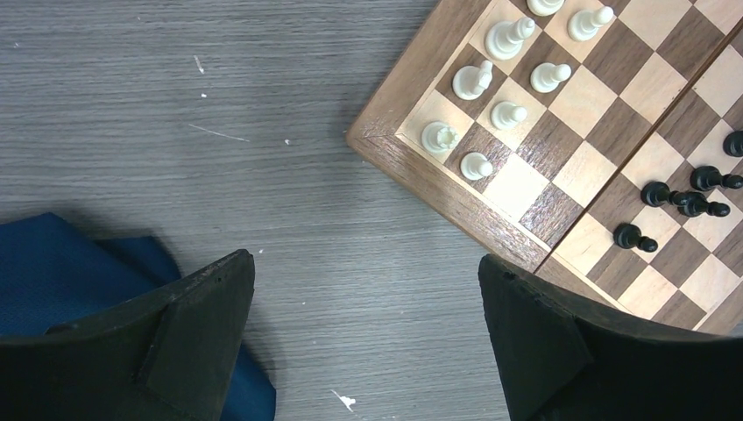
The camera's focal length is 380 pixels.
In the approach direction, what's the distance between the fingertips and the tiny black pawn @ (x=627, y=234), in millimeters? The tiny black pawn @ (x=627, y=234): 53 mm.
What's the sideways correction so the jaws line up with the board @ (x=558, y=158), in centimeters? Roughly 11.3 cm to the right.
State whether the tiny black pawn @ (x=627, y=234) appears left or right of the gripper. Easy: right.
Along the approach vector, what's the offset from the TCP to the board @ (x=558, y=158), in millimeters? The board @ (x=558, y=158): 85 mm.
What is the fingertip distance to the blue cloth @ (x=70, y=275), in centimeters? Around 16.4 cm to the blue cloth @ (x=70, y=275).
